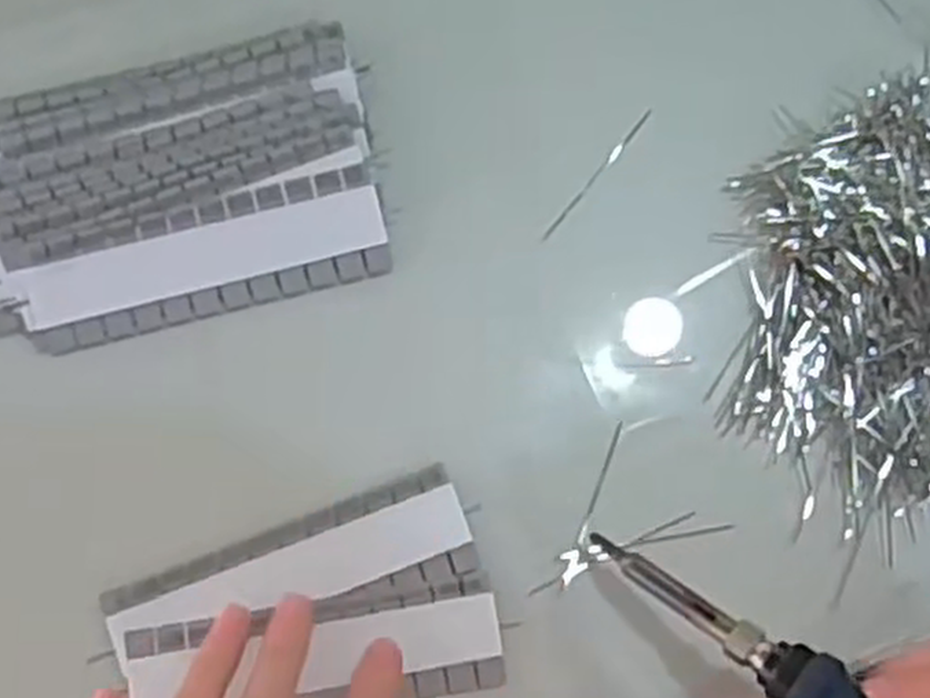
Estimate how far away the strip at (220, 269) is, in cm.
37.1
